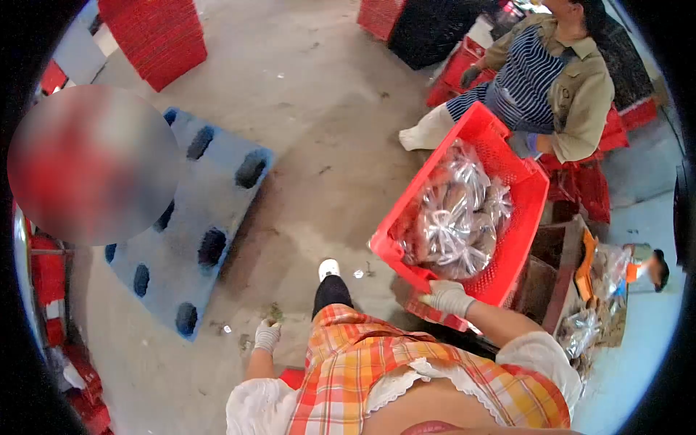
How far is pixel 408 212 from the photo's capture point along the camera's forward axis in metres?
0.581

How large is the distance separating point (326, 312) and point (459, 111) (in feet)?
3.285

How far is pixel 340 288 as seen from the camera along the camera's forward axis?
38.38 inches

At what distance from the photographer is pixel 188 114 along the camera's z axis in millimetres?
979

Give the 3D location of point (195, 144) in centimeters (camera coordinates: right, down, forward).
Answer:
(-90.0, -41.4, 98.8)

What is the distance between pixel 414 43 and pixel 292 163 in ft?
4.579

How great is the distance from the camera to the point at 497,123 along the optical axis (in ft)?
1.934

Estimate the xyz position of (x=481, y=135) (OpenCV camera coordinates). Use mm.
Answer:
(447, -284, 643)

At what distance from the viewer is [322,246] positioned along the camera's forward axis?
3.996 ft

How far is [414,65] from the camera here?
1.389m

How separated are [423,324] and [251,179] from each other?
122.9cm

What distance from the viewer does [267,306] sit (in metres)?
1.150

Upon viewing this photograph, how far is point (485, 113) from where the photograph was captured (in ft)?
1.921

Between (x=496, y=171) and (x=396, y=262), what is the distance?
58.7 cm

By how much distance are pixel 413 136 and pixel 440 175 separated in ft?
2.233

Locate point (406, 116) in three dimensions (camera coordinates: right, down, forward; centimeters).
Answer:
(36.5, -68.2, 137.3)

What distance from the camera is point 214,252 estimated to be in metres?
0.934

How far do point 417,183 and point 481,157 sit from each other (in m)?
0.405
